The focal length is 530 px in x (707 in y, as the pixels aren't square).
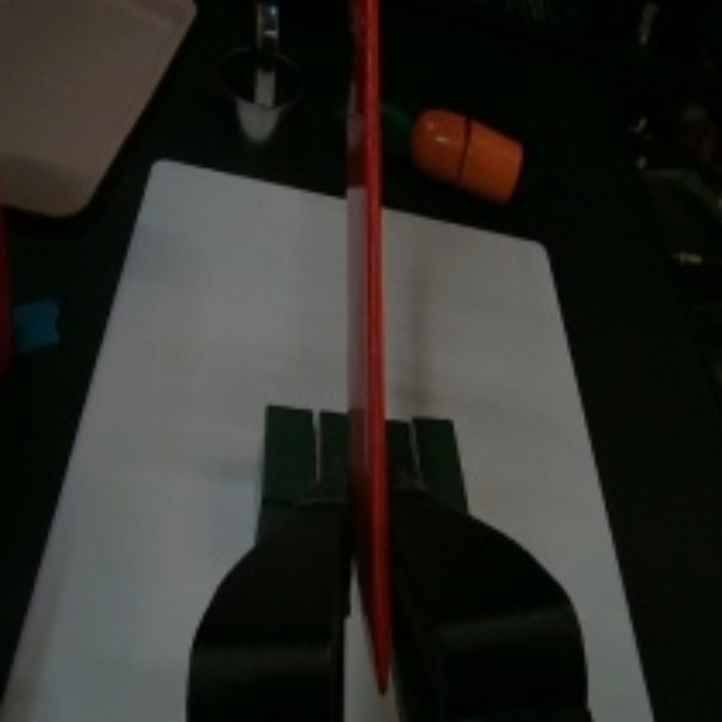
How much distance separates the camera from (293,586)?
7.9 centimetres

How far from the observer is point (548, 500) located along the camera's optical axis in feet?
0.89

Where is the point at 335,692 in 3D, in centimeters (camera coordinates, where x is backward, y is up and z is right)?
(-7.0, -3.4, -0.4)

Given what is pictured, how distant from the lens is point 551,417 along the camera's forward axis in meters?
0.30

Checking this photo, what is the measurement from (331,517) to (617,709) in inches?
7.50

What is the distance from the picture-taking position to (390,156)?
0.39 metres

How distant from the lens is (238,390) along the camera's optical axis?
26.5 cm

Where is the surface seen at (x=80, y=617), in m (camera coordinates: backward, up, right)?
(-0.196, -0.074, -0.108)

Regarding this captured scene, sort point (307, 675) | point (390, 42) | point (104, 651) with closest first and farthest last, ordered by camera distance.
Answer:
point (307, 675), point (104, 651), point (390, 42)

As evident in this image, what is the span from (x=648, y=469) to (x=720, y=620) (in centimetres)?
6.5

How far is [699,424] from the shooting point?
1.067ft

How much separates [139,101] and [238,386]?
0.607 feet

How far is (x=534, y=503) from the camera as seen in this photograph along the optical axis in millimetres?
268

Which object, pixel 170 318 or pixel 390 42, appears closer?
pixel 170 318

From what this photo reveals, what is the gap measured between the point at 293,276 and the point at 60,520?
15.8 cm

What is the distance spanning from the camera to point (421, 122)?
14.70 inches

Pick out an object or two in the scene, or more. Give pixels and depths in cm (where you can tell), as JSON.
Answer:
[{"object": "white board", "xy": [214, 362], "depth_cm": 27.1}, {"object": "dark green sushi roll", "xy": [335, 448]}, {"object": "blade", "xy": [369, 259]}]

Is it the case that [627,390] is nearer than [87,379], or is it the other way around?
[87,379]
